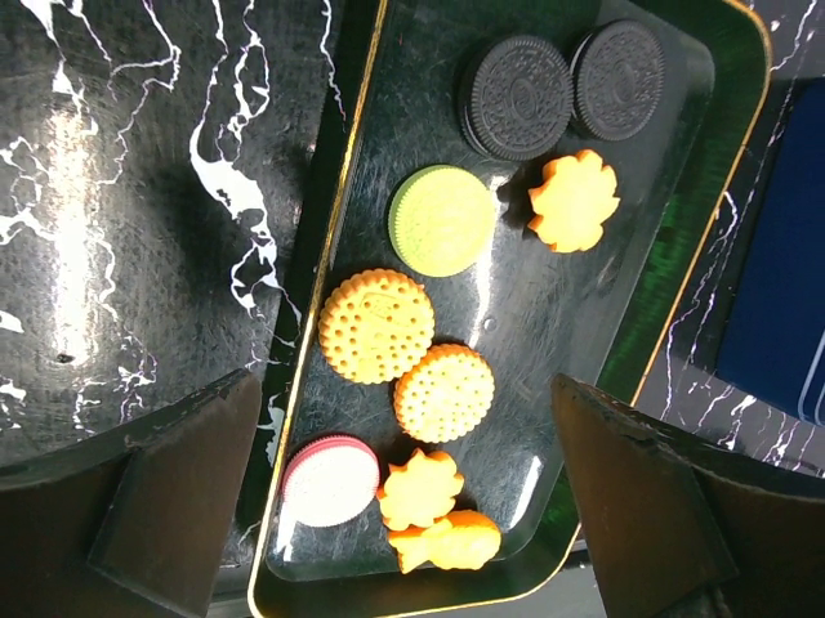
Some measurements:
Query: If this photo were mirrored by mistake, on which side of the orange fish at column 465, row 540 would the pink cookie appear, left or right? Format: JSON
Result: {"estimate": "right"}
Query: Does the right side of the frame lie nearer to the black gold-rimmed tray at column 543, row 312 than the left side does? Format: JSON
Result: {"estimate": "yes"}
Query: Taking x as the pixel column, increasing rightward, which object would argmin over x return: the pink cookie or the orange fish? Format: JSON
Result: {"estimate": "the pink cookie"}
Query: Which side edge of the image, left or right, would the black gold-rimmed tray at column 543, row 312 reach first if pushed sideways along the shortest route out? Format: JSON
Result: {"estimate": "right"}
